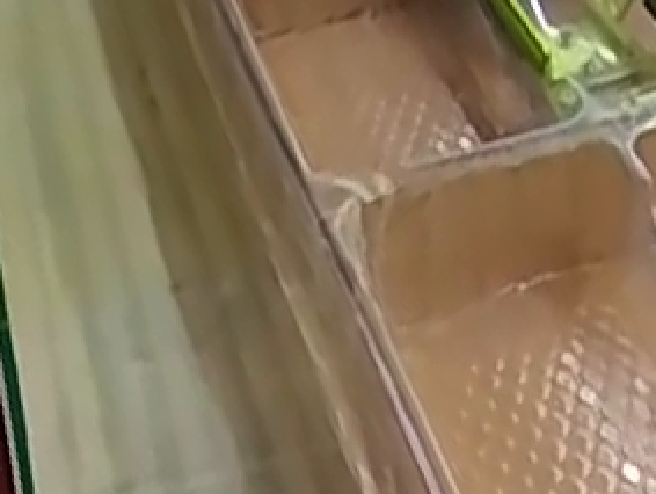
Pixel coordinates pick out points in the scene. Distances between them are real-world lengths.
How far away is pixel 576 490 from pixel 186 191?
0.17m

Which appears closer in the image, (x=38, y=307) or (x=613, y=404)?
(x=613, y=404)

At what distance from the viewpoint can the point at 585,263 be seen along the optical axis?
0.41 metres

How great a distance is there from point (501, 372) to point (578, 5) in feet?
0.58

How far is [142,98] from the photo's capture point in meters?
0.49

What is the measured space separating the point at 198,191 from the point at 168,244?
23mm

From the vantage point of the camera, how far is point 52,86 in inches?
19.38

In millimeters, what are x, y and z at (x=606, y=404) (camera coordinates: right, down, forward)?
(70, 40, 367)

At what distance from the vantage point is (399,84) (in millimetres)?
490

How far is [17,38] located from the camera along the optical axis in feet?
1.70

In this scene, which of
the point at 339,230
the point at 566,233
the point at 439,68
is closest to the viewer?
the point at 339,230

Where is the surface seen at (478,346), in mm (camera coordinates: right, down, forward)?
(40, 27, 391)

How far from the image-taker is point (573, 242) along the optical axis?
40.4 cm

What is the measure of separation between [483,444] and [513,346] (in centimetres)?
3.4

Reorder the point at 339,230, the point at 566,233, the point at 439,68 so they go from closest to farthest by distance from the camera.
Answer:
the point at 339,230 → the point at 566,233 → the point at 439,68

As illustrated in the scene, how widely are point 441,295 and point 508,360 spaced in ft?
0.10

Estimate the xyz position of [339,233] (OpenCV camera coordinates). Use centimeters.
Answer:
(0.3, -0.3, 36.1)

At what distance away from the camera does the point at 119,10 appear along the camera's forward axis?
0.52 m

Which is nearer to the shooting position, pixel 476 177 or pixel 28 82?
pixel 476 177

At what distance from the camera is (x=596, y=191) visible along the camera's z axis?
394 millimetres

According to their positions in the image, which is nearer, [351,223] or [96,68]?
[351,223]

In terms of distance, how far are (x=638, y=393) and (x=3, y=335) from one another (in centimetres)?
17.7

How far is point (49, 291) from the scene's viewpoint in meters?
0.43
